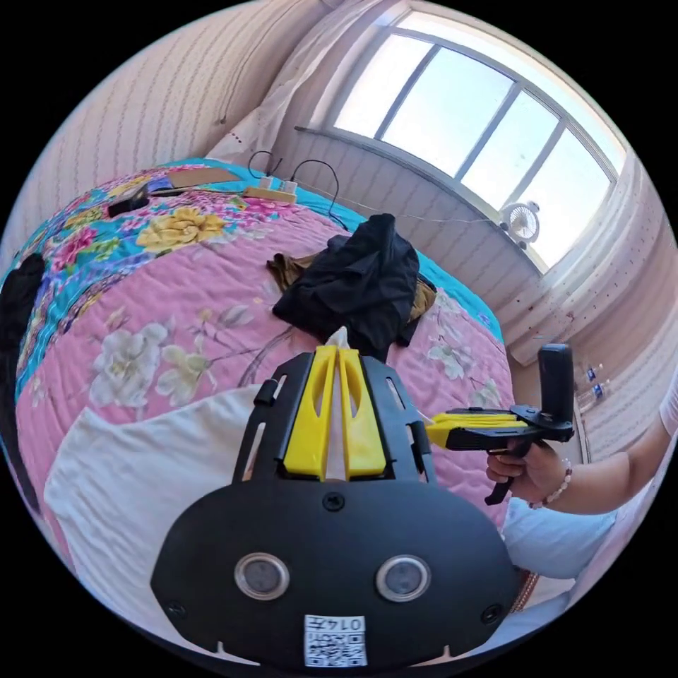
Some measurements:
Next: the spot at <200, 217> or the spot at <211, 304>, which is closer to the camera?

The spot at <211, 304>.

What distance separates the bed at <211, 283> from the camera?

29.0 centimeters.

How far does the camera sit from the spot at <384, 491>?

4.8 centimeters.

